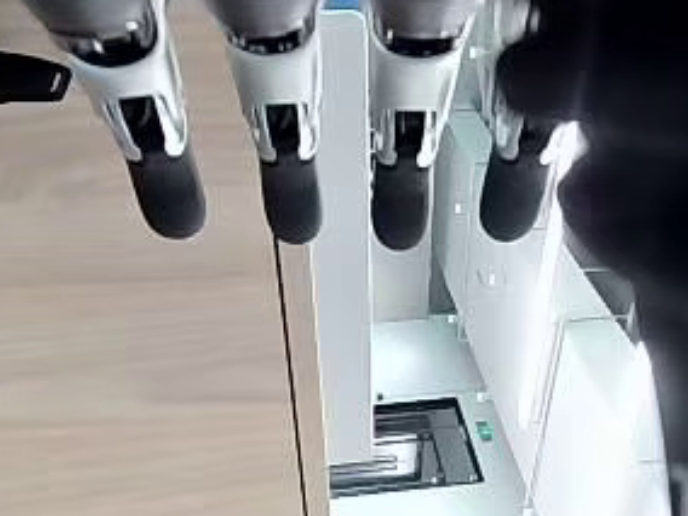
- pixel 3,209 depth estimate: 15 inches
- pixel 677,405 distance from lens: 2 inches
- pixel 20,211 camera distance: 15 inches
